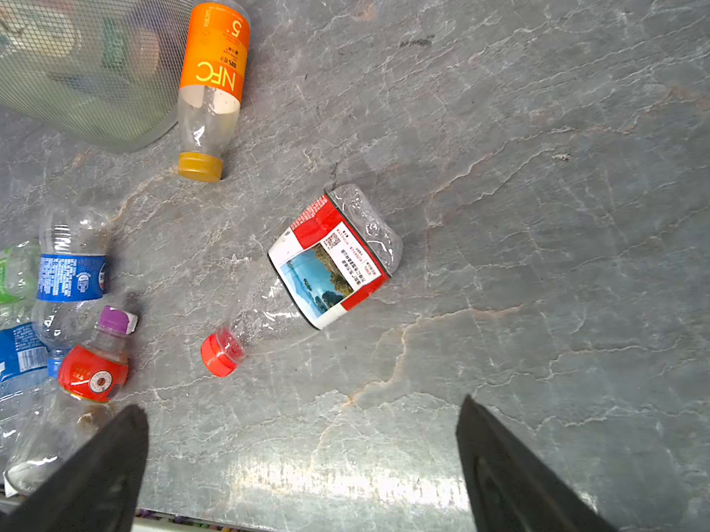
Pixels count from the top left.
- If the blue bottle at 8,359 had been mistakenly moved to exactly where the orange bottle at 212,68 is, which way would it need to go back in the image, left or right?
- Left
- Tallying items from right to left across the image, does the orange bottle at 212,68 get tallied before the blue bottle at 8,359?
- Yes
